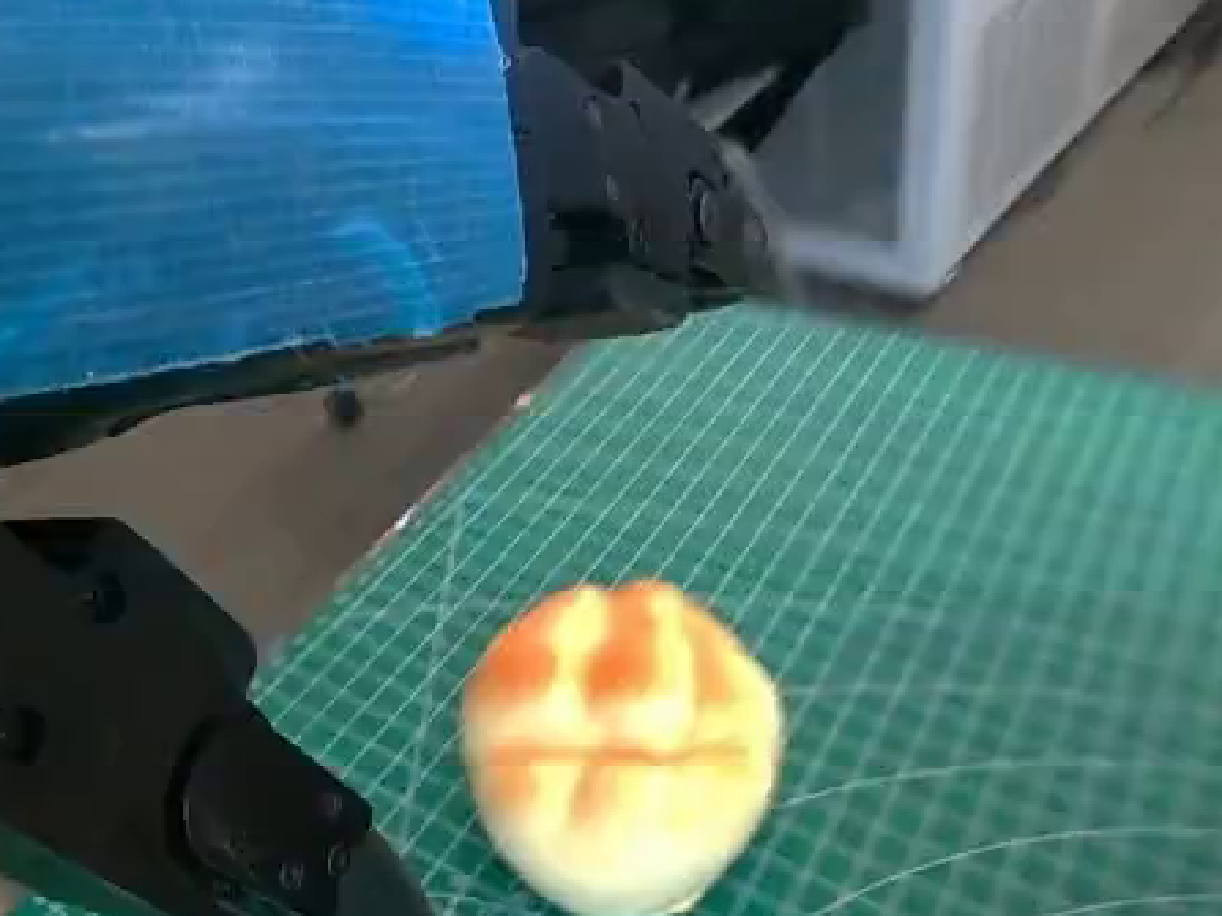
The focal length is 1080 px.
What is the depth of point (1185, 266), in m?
1.465
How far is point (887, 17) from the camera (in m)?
1.351
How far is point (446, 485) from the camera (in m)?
0.379
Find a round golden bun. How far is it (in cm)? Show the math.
Location: (621, 745)
Endpoints: (501, 630), (733, 862)
Apparent size = sqrt((733 - 501)**2 + (862 - 630)**2) = 328 px
Actual size ~ 7.6 cm
Distance = focal length * actual size / apparent size = 1080 * 7.6 / 328 = 25.0 cm
